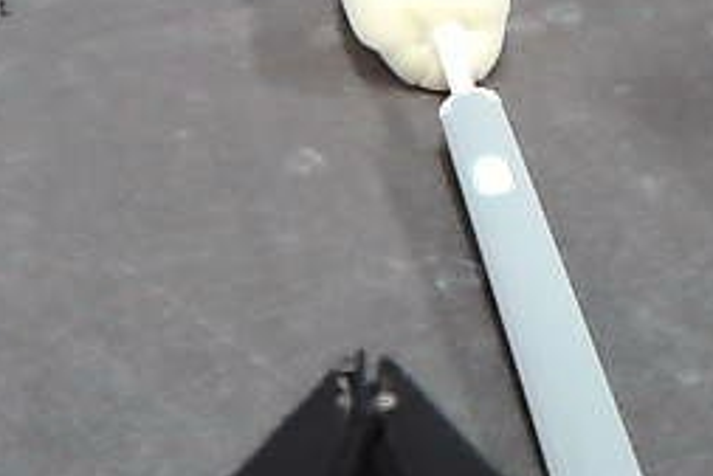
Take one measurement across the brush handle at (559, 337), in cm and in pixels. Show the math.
True span: about 1.7 cm
Edges: (515, 354), (586, 328)
Span in the image = sqrt((586 - 515)^2 + (354 - 328)^2) = 76 px
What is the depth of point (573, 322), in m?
0.29
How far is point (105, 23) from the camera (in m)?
0.47
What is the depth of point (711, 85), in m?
0.41
